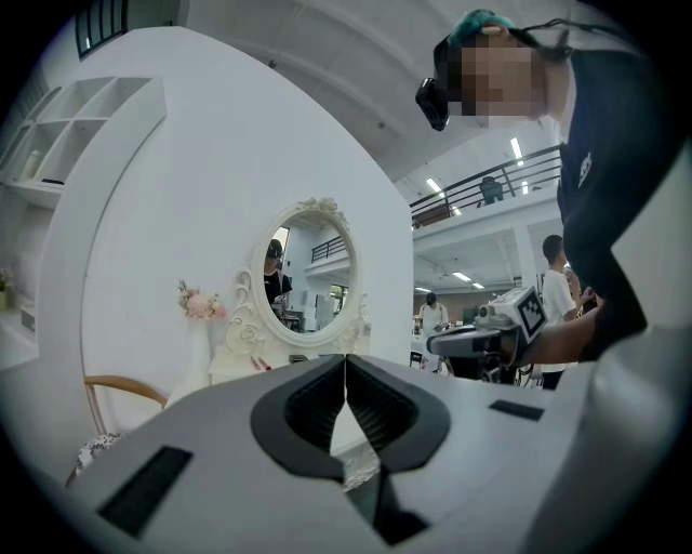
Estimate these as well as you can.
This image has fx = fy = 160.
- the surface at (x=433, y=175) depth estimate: 163.5 inches.
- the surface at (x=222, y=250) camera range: 20.8 inches.
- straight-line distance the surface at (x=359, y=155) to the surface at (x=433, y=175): 177.3 inches.
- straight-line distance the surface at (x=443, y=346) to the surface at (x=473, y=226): 136.5 inches.
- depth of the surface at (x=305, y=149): 31.5 inches.
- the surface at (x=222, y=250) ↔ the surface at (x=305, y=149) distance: 28.8 inches.
